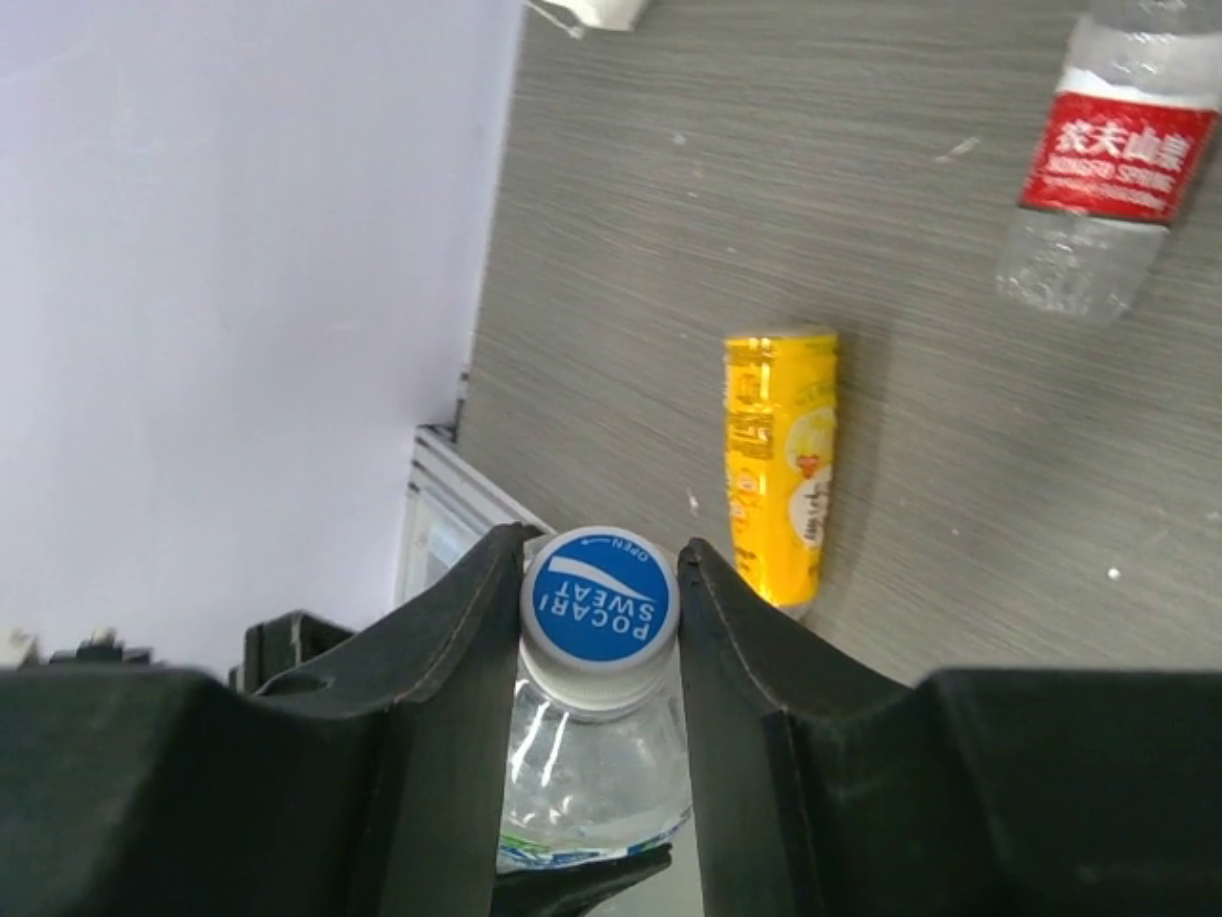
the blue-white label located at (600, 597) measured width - 2.3 centimetres.
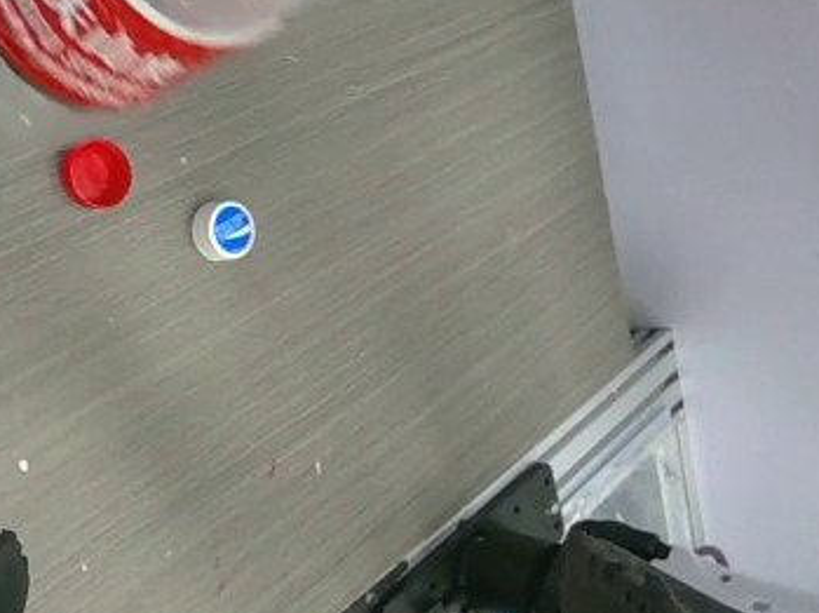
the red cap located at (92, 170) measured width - 3.3 centimetres.
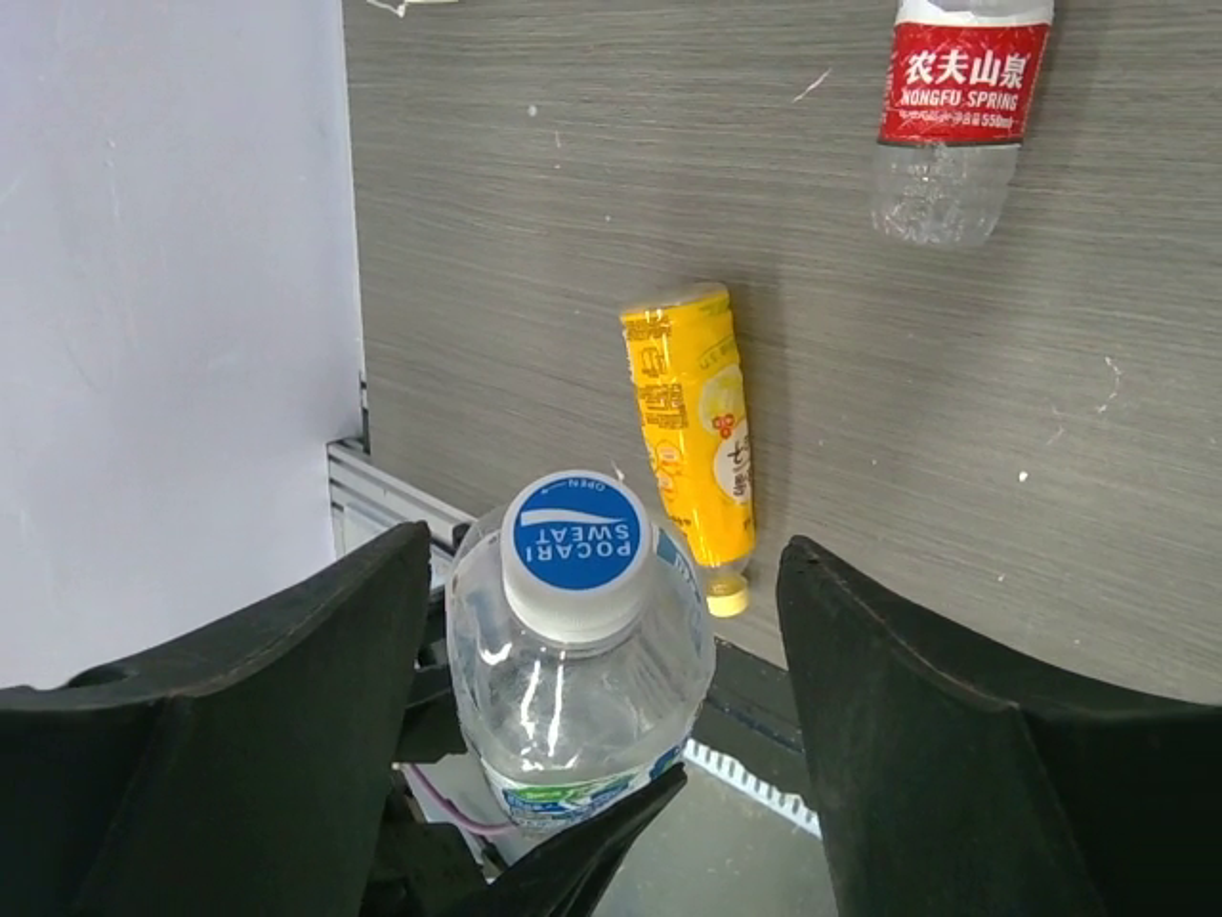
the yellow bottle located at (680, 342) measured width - 6.1 centimetres.
